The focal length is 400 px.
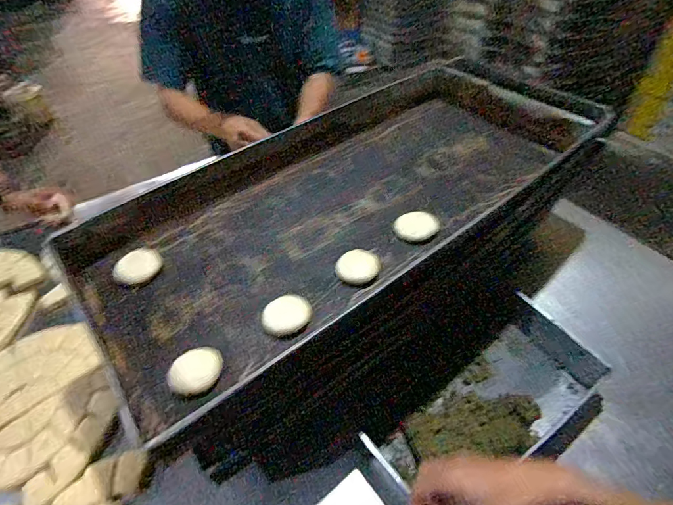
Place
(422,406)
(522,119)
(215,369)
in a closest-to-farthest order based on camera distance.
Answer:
(215,369), (422,406), (522,119)

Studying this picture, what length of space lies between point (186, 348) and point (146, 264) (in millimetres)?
160

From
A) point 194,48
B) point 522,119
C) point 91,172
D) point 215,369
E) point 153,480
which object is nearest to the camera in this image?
point 215,369

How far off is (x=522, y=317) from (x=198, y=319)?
1.745ft

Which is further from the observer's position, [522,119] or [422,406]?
[522,119]

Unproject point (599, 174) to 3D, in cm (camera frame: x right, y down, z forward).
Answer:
(53.3, -15.8, 81.6)

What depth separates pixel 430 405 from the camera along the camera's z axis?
0.647 m

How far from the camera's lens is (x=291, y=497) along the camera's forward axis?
0.552m

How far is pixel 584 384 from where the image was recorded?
0.636 m

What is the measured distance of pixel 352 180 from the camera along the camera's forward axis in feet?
2.360

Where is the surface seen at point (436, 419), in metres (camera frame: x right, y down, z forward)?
(0.155, 0.258, 0.622)

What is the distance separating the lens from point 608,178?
808 millimetres

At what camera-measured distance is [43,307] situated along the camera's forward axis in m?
0.791

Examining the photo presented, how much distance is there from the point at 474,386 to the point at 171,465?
1.574 ft

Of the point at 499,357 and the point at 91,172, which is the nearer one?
the point at 499,357

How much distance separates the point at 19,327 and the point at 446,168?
0.859m

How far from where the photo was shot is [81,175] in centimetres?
208.3

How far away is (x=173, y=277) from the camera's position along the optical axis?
1.877ft

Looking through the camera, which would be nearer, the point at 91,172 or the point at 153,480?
the point at 153,480

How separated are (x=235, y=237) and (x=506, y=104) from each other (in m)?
0.571

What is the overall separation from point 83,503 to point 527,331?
2.363ft

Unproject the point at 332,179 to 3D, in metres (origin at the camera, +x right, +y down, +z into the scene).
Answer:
(-0.007, -0.128, 0.705)

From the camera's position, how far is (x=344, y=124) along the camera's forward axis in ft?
2.643
